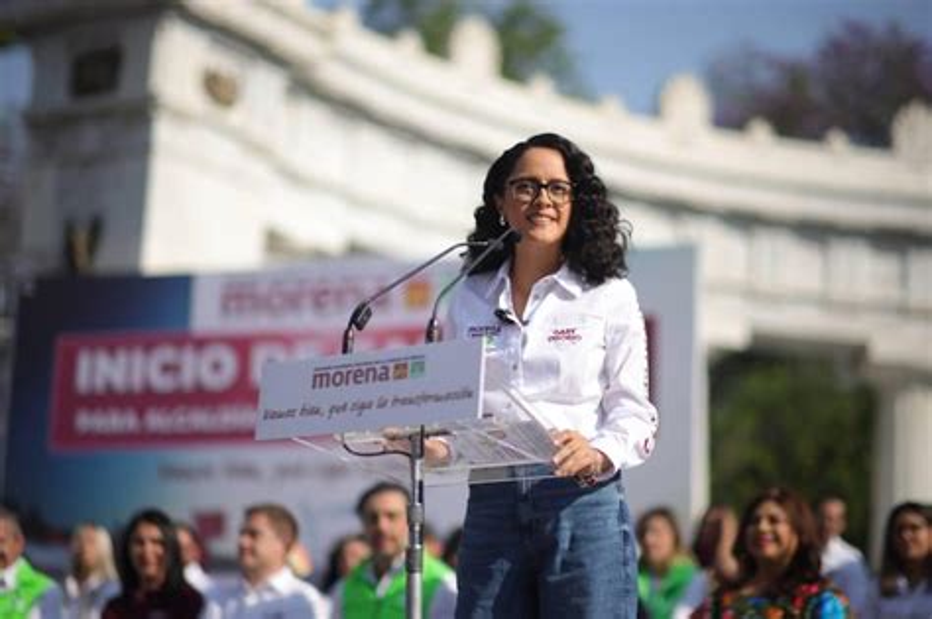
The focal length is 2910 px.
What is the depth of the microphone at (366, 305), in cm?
756.7
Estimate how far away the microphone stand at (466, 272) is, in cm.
774.2
